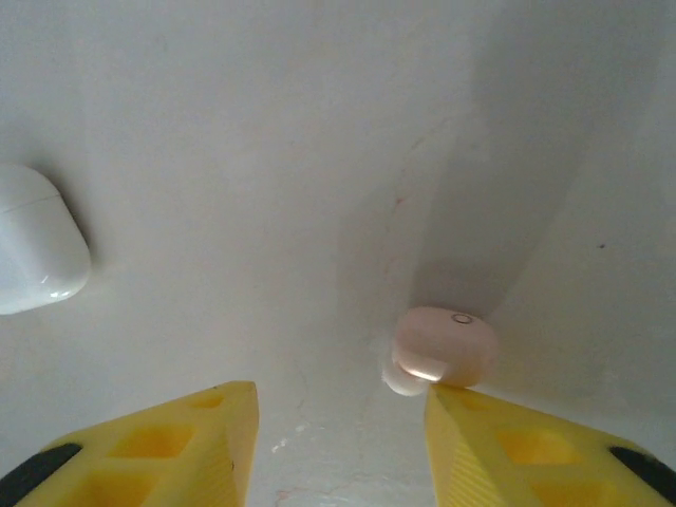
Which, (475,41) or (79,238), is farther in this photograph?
(79,238)

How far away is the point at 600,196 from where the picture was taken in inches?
2.85

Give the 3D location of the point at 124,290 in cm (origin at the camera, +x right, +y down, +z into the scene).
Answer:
(-7.0, 1.2, 13.7)

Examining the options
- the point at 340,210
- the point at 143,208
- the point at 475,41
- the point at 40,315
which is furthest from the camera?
the point at 40,315

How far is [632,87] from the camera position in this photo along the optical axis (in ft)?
0.213

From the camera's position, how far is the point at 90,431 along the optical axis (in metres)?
0.068

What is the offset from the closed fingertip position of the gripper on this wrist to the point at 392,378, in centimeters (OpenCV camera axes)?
(1.3, -0.2, 1.1)

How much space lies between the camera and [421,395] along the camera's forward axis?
4.10 inches

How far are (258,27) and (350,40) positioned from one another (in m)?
0.021

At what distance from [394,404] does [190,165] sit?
82 mm

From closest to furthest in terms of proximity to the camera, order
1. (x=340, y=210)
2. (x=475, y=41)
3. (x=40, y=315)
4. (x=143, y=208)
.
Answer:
(x=475, y=41) < (x=340, y=210) < (x=143, y=208) < (x=40, y=315)

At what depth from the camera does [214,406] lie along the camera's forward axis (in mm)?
78

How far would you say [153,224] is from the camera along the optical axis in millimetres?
120

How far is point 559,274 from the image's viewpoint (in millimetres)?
80

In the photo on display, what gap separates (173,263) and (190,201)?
0.074ft

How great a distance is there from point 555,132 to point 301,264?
0.061 meters

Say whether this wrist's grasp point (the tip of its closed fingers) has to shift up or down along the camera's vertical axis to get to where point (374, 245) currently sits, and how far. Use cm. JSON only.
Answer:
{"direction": "up", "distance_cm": 3.5}

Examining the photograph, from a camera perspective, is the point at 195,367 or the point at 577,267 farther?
the point at 195,367

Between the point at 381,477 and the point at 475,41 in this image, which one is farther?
the point at 381,477

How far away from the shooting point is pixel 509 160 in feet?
0.249

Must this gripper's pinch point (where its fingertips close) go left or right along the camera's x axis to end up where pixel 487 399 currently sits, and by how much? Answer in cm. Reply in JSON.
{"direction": "right", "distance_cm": 2.8}

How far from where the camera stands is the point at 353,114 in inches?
3.32

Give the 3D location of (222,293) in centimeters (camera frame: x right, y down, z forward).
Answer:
(-3.3, 1.1, 11.9)

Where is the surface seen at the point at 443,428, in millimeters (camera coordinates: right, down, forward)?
(21, 34, 81)

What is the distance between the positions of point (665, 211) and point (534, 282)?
0.96 inches

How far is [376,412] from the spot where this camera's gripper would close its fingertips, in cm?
2.3

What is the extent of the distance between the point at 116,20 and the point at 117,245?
6.4 centimetres
